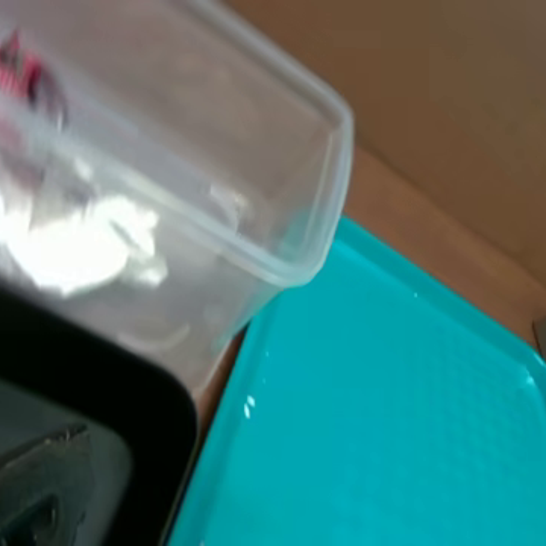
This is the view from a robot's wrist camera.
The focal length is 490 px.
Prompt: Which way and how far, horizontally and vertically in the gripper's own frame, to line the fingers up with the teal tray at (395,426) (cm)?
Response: right: 3.8 / down: 14.9

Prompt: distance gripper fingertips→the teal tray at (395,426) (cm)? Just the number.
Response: 22.5

